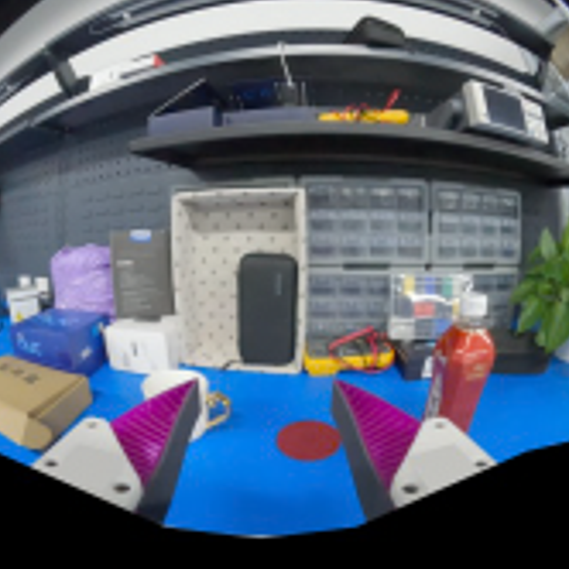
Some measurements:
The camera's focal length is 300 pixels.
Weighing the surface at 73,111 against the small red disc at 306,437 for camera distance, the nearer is the small red disc at 306,437.
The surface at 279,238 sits 60 centimetres from the camera.
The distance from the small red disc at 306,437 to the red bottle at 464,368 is 24 centimetres.
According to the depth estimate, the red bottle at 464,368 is 23 centimetres from the camera.
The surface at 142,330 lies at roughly 54 centimetres from the camera.
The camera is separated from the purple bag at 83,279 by 59 centimetres.
